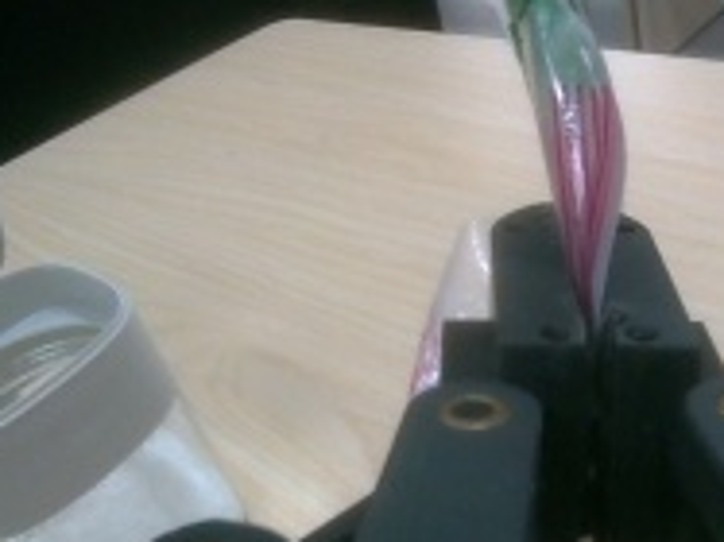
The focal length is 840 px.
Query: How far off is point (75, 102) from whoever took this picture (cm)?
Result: around 120.4cm
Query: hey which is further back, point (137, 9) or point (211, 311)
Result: point (137, 9)
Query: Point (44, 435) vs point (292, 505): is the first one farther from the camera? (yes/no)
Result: no
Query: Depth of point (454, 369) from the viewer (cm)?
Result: around 8.3cm
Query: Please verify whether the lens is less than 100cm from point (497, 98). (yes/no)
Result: yes
